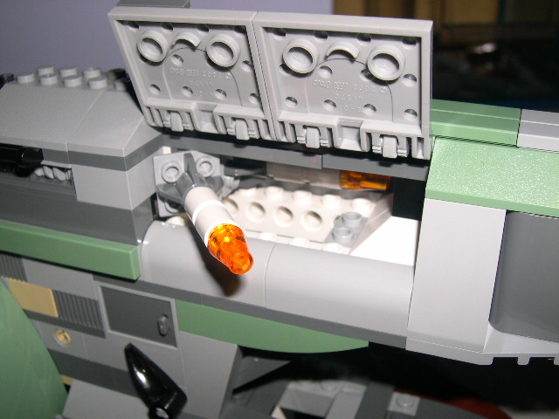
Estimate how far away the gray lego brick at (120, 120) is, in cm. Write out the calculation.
Edges: (71, 135), (160, 134)
True size ≈ 2.1 cm
Apparent size = √((160 - 71)² + (135 - 134)²) = 89 px
Focal length ≈ 610 px
Depth = focal length · true size / apparent size = 610 · 2.1 / 89 = 14.4 cm
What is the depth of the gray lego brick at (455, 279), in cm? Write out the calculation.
Edges: (469, 205), (446, 356)
True size ≈ 3.1 cm
Apparent size = √((469 - 446)² + (356 - 205)²) = 153 px
Depth = focal length · true size / apparent size = 610 · 3.1 / 153 = 12.4 cm
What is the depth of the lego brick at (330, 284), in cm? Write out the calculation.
Edges: (265, 279), (409, 301)
True size ≈ 3.2 cm
Apparent size = √((409 - 265)² + (301 - 279)²) = 146 px
Depth = focal length · true size / apparent size = 610 · 3.2 / 146 = 13.4 cm
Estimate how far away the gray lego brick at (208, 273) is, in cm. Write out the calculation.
Edges: (141, 249), (265, 275)
True size ≈ 3.1 cm
Apparent size = √((265 - 141)² + (275 - 249)²) = 127 px
Depth = focal length · true size / apparent size = 610 · 3.1 / 127 = 14.9 cm
